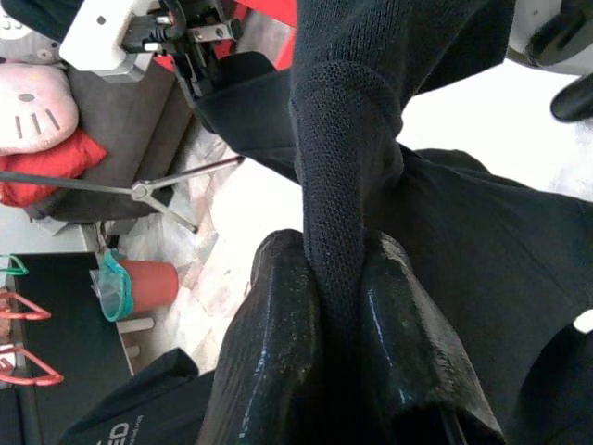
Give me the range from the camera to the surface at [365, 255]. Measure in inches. About 2.9 inches from the camera.
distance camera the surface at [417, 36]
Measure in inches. Maybe 3.9 inches.
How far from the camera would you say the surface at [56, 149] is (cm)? 121.2 centimetres.
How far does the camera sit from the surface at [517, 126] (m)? Close to 0.748 metres.
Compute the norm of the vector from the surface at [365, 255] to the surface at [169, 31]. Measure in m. ~0.198 metres
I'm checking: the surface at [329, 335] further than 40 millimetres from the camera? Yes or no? Yes
